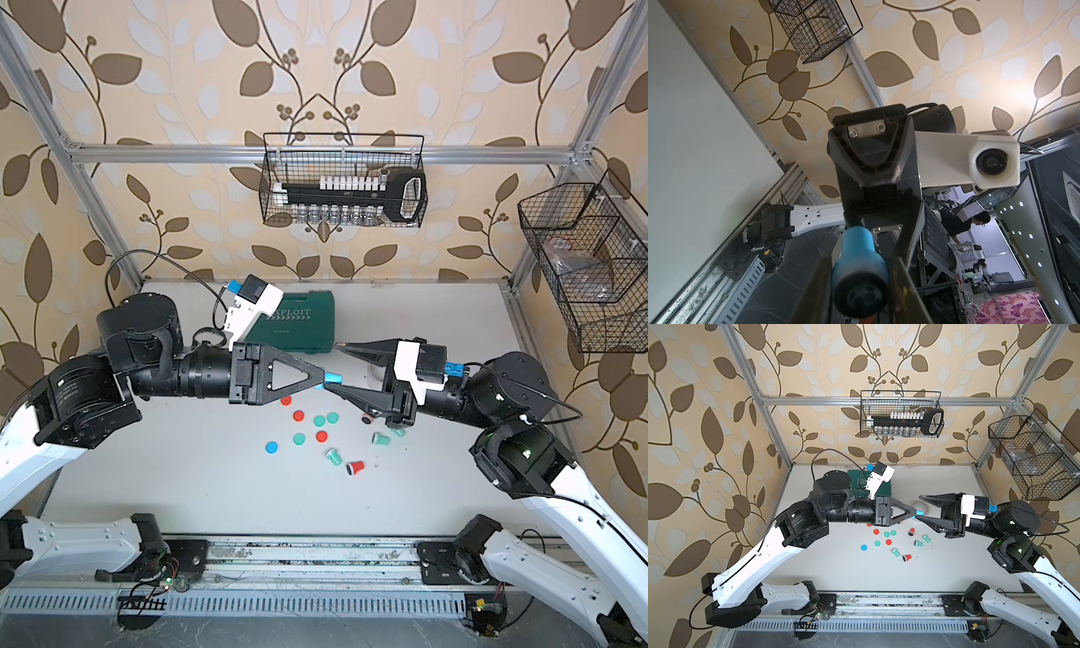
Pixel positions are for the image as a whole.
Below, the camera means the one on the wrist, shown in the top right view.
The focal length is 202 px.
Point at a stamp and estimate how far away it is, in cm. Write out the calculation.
Location: (860, 265)
Endpoints: (831, 272), (888, 272)
Span in the image = 888 - 831 = 57 px
Physical span ≈ 2.2 cm
Depth = focal length × physical span / span in the image = 202 × 2.2 / 57 = 7.8 cm
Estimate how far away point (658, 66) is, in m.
0.490
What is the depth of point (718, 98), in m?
0.601
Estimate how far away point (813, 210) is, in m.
0.507
